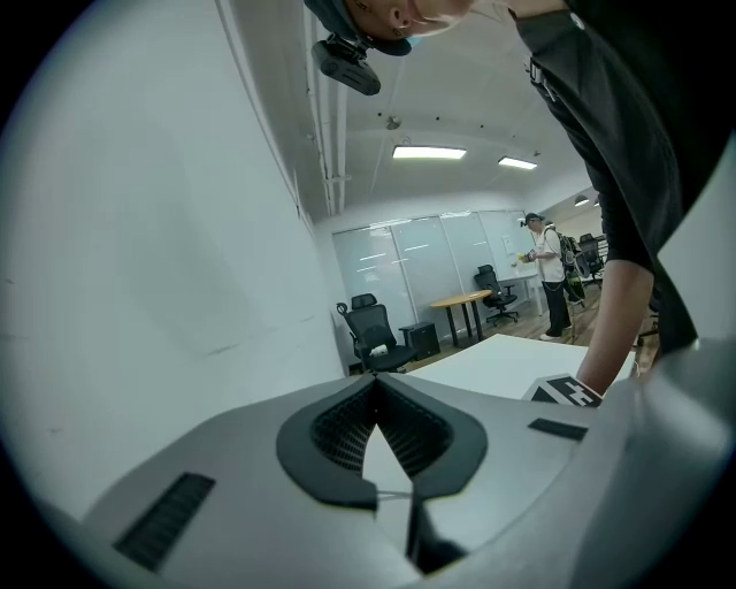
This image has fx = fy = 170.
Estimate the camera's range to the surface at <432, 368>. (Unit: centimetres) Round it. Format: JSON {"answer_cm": 64}
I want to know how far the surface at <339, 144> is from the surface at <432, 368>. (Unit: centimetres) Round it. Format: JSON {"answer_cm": 210}
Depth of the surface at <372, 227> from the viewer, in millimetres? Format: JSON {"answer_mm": 2988}
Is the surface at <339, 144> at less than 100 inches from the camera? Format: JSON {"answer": true}
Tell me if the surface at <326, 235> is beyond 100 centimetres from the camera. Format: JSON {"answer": true}
